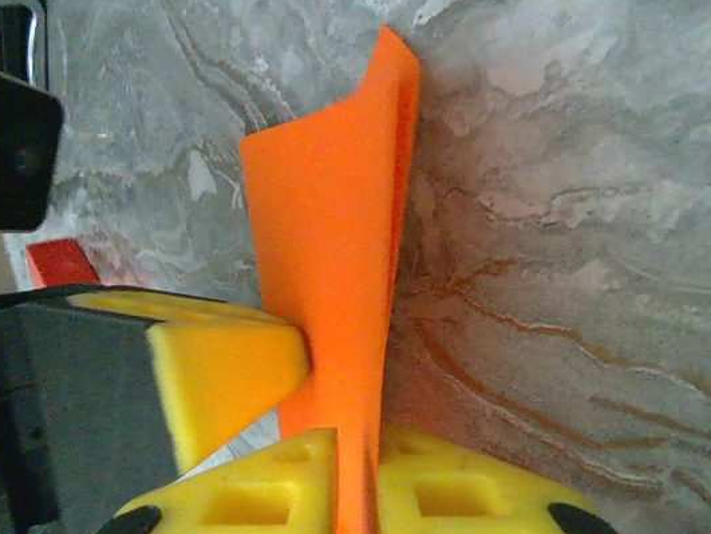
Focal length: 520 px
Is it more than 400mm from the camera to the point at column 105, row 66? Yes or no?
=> No
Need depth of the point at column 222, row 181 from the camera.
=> Close to 170mm.
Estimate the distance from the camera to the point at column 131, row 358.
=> About 117mm from the camera.
